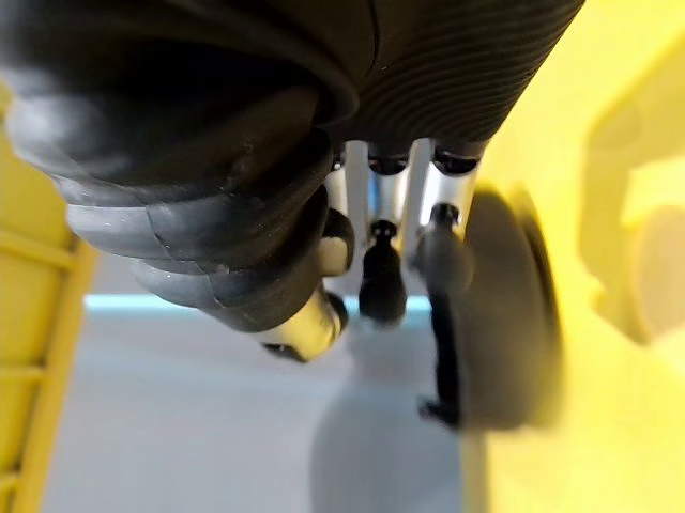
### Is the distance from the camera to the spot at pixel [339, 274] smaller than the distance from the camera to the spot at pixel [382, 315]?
Yep.

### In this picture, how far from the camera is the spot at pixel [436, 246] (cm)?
14.7 cm or so.

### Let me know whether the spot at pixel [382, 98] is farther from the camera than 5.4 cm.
Yep.

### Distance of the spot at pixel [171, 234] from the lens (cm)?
Close to 6.5 cm.

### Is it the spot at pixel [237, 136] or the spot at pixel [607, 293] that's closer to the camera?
Going with the spot at pixel [237, 136].

